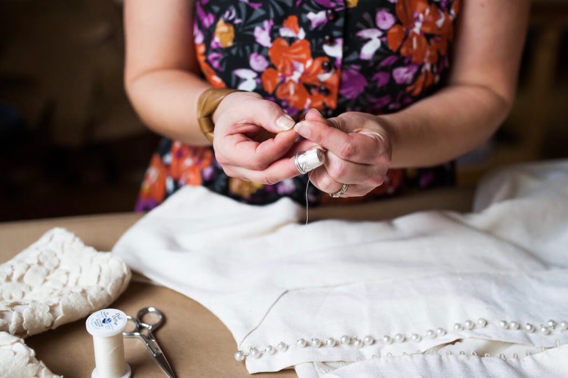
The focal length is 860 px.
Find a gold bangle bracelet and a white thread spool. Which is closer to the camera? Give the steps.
Gold bangle bracelet: at (210, 108), depth ~ 88.3 cm
White thread spool: at (108, 343), depth ~ 71.8 cm
Depths: 71.8 < 88.3
Closer: white thread spool
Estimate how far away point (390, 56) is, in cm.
95.9
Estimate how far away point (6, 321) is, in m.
0.74
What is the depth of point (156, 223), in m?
0.93
